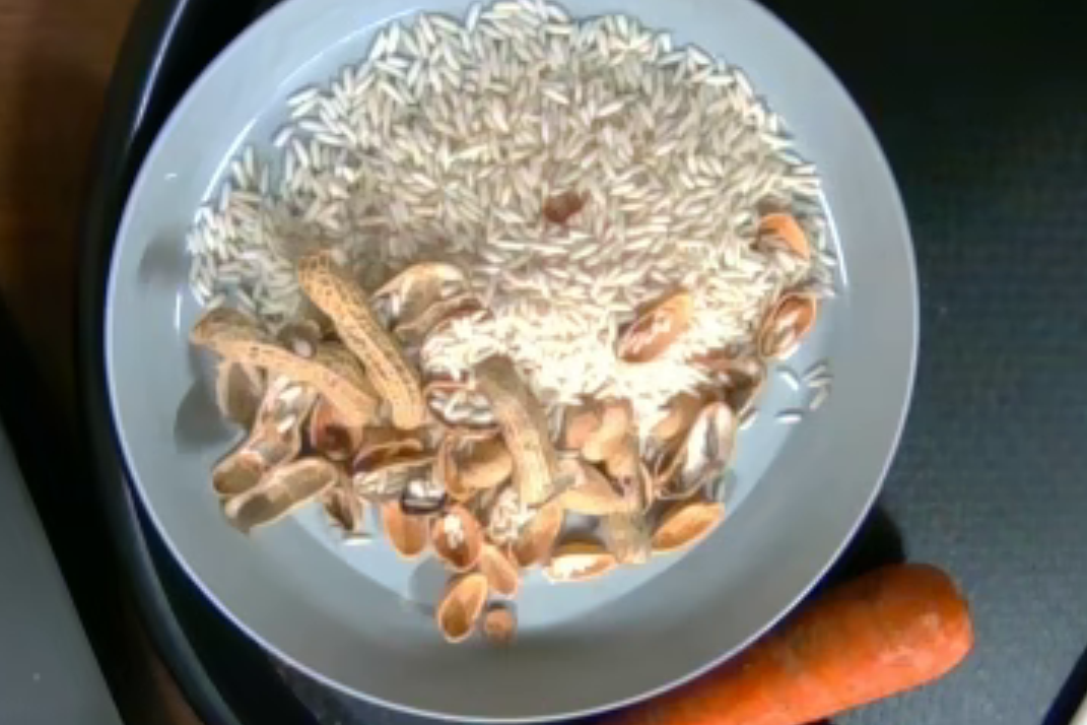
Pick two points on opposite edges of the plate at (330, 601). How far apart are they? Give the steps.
Actual size ≈ 18.9 cm
Edges: (105, 325), (914, 325)
Apparent size = 914 − 105 = 809 px
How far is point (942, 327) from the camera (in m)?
0.25
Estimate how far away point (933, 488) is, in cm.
27.0
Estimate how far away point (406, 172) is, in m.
0.21
